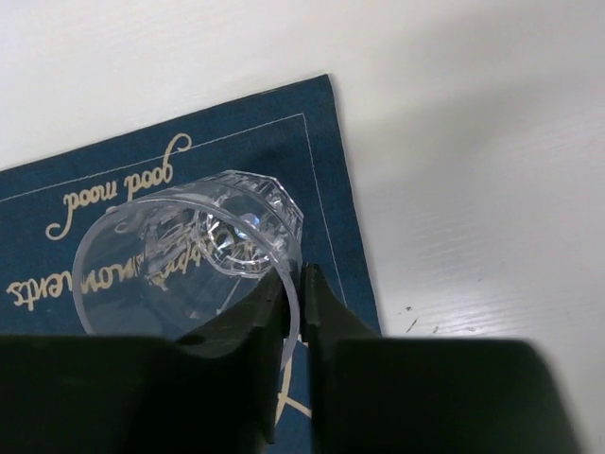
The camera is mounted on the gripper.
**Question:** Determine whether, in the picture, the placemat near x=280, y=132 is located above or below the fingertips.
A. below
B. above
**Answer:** B

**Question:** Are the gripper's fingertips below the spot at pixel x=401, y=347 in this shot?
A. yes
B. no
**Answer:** B

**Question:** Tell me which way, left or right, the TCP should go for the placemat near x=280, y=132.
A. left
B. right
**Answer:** A

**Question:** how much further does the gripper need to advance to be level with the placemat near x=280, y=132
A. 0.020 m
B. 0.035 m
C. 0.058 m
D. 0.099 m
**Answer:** D

